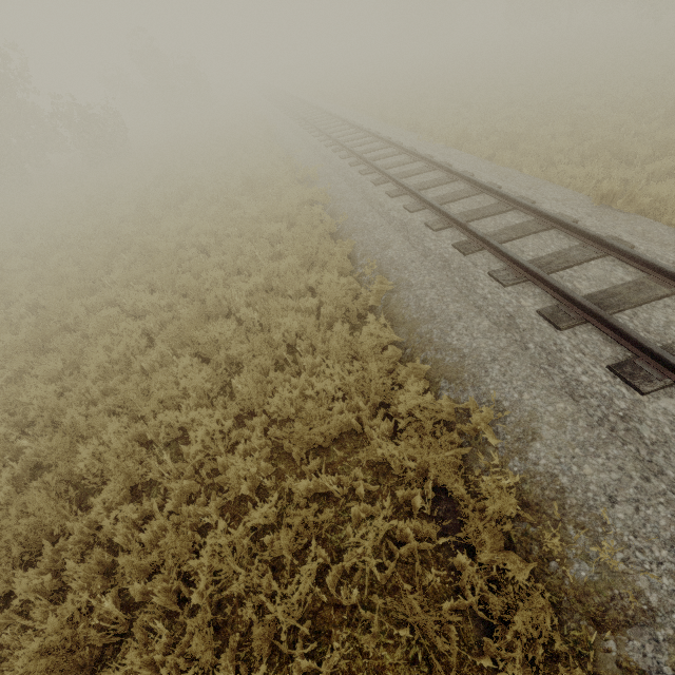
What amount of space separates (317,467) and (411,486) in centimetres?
127

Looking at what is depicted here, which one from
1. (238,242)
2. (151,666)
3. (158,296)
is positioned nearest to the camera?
(151,666)

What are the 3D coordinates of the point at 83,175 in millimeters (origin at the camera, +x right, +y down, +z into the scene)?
(-14608, -9324, 19438)

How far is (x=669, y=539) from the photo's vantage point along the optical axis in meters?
2.95

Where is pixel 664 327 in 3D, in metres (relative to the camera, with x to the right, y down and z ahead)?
(4.35, -0.13, 4.48)

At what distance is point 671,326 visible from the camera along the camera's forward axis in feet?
14.7

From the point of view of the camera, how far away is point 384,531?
3479mm

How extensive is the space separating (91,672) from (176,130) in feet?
110

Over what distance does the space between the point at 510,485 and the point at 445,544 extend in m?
0.98

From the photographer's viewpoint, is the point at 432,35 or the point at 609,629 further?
the point at 432,35

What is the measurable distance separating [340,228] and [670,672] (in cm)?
888

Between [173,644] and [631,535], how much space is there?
4481 millimetres

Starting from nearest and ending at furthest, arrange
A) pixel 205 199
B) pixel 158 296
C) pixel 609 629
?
pixel 609 629 → pixel 158 296 → pixel 205 199

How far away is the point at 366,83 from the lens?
3017cm

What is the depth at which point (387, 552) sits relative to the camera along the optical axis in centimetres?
368

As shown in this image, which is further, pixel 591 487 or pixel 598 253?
pixel 598 253

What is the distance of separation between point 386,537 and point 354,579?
575mm

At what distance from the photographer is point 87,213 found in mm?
13430

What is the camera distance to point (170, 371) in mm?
5965

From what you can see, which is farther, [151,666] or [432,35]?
[432,35]

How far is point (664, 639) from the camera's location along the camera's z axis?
258 centimetres

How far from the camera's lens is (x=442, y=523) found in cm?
355
